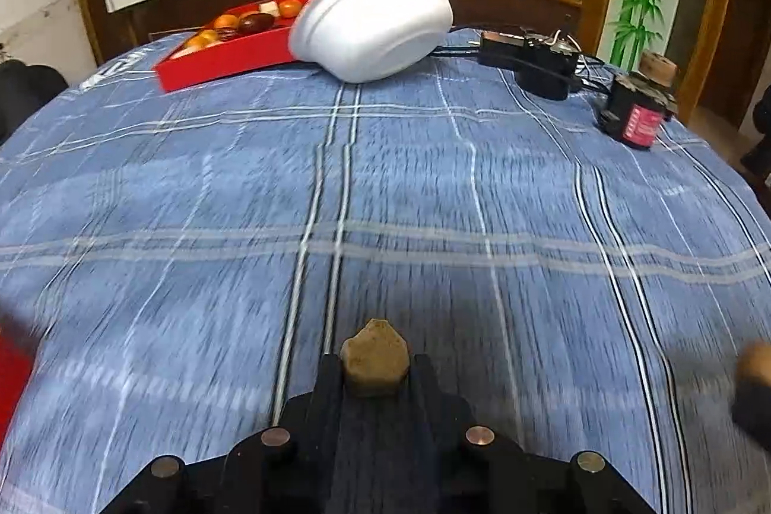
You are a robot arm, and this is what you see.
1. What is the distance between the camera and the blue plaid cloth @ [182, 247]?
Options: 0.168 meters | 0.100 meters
0.168 meters
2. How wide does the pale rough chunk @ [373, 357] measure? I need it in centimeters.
2.1 centimeters.
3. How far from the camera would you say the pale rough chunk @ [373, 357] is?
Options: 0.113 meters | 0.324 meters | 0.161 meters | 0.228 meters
0.113 meters
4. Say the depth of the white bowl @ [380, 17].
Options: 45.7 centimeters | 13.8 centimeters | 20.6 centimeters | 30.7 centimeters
20.6 centimeters
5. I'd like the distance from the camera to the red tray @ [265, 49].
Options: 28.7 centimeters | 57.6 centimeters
28.7 centimeters
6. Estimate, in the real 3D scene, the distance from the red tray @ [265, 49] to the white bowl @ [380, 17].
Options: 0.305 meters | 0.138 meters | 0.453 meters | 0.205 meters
0.138 meters
